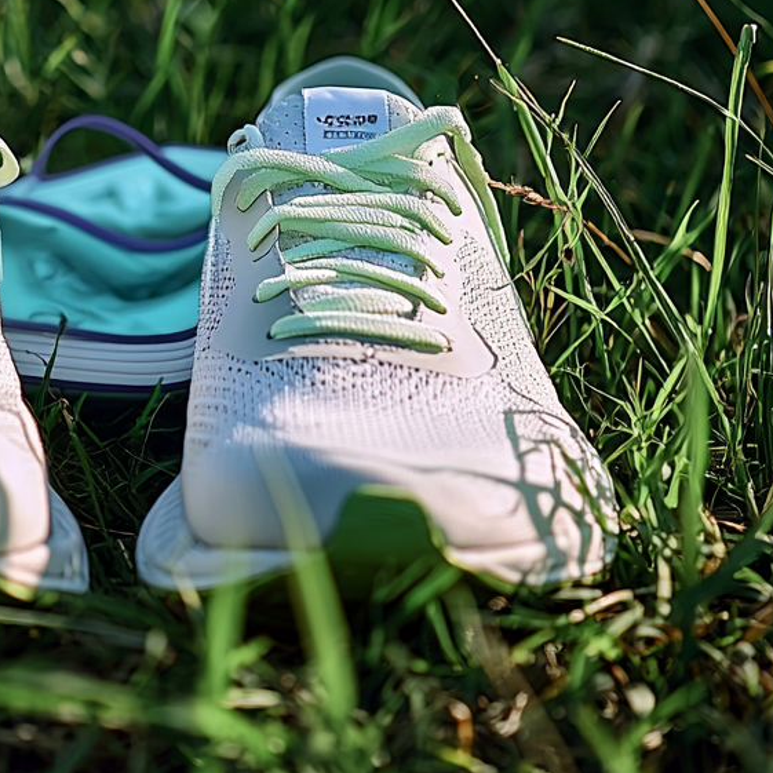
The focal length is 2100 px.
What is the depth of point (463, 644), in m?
0.46
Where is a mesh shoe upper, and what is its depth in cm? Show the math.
Pixel: (379, 386)
Opposite edges: (215, 229), (591, 568)
Apparent size = √((591 − 215)² + (568 − 229)²) = 506 px
Physical size ≈ 11.7 cm
Depth = focal length × physical size / apparent size = 2100 × 11.7 / 506 = 48.6 cm
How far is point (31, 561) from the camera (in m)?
0.46
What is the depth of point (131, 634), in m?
0.46
